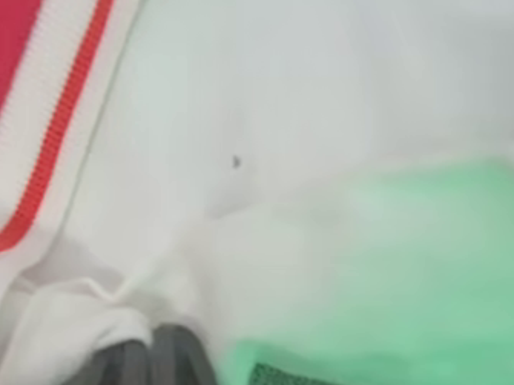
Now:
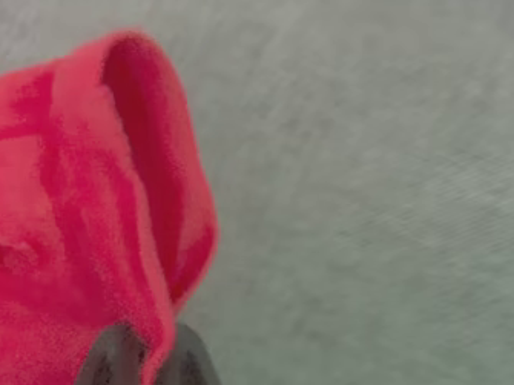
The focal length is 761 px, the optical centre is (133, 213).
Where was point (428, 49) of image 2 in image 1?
out of view
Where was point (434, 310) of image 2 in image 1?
out of view
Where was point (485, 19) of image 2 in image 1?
out of view
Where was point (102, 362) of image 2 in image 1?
on the gripper
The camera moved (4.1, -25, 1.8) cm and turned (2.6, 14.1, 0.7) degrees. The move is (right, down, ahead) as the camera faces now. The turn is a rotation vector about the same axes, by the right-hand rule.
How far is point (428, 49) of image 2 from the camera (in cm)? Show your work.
Same point in image 1: out of view, so can't triangulate
Depth ≈ 16.7 cm
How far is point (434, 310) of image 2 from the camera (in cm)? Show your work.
Same point in image 1: out of view, so can't triangulate
Depth ≈ 15.0 cm
